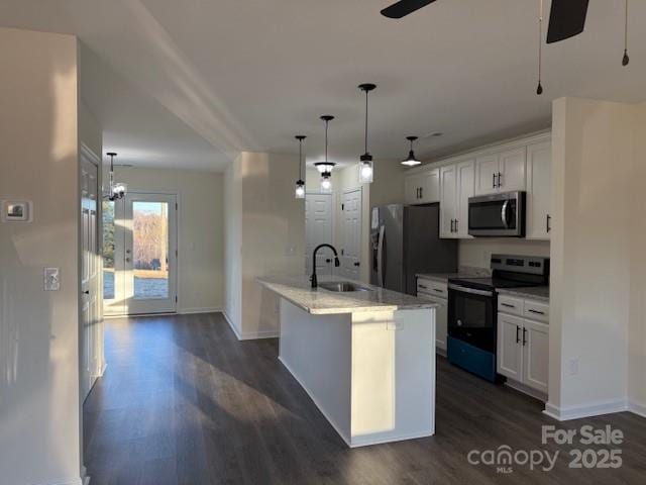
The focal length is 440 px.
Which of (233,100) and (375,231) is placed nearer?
(233,100)

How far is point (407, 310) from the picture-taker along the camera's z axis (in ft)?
9.73

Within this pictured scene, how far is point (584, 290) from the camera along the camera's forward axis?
3385mm

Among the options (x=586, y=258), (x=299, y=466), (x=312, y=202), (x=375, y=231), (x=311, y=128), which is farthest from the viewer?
(x=312, y=202)

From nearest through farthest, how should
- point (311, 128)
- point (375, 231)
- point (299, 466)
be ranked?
point (299, 466)
point (311, 128)
point (375, 231)

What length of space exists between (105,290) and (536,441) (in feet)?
21.0

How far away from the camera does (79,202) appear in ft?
7.81

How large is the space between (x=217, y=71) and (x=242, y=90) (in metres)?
0.39

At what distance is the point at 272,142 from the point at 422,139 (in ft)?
5.57

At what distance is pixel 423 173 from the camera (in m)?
5.73

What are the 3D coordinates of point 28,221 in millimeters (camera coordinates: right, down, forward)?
(-1536, -108, 2281)

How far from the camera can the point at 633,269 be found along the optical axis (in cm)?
350

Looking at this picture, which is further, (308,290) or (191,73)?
(308,290)

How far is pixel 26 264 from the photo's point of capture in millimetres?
2275

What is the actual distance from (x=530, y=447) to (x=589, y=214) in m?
1.79

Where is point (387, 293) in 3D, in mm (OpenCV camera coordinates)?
(509, 404, 3467)

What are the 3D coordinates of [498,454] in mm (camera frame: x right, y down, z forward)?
(1119, 1351, 2791)

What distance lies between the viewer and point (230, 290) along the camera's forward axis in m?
6.67

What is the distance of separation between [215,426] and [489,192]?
135 inches

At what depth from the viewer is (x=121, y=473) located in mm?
2551

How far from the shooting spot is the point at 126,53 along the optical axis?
2.54m

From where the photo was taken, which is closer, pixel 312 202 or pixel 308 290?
pixel 308 290

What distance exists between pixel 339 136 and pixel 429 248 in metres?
1.81
